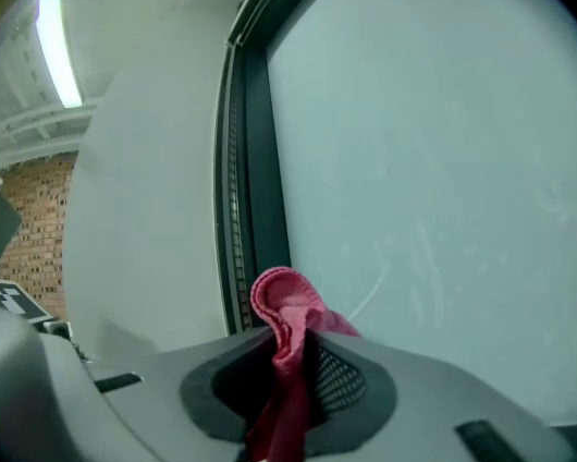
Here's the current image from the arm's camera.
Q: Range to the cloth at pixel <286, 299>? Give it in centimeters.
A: approx. 10.2 centimeters
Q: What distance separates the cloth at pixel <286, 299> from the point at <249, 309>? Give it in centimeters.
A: approx. 11.6 centimeters
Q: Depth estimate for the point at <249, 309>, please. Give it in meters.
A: approx. 0.192 meters
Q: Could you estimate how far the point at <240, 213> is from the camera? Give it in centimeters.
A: approx. 22.2 centimeters
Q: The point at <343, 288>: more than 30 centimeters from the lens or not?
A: nope
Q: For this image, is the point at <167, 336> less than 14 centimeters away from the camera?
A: nope
